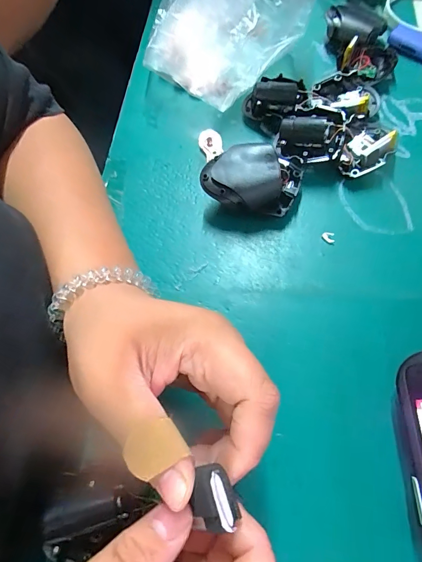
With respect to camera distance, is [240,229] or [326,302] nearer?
[326,302]

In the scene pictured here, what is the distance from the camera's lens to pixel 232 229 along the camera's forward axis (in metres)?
0.28

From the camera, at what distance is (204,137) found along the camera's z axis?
31.7 cm

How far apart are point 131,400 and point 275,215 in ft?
0.60

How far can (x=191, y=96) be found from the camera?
1.125ft

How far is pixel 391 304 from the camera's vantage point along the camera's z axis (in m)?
0.23

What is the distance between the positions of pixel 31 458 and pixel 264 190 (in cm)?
21.2

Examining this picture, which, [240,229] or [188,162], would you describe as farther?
[188,162]

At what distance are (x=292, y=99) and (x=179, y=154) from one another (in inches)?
4.52

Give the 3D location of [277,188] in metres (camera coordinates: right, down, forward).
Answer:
(0.052, -0.071, 0.258)

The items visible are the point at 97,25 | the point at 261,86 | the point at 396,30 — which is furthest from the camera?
the point at 97,25

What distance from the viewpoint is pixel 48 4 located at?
46.6 cm

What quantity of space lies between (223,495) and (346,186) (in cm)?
25.0

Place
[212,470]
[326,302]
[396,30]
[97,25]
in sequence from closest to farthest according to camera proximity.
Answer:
[212,470], [326,302], [396,30], [97,25]

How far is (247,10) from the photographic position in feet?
0.91

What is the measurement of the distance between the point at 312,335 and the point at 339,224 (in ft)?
0.31

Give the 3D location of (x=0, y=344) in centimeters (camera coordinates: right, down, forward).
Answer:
(-9.2, 2.8, 15.7)

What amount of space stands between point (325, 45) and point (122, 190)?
0.26 m

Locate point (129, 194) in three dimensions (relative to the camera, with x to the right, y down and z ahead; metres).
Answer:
(-0.069, -0.076, 0.304)

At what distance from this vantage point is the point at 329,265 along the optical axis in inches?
9.98

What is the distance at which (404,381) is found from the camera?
0.19 metres

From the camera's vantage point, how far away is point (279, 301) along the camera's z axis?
0.25m
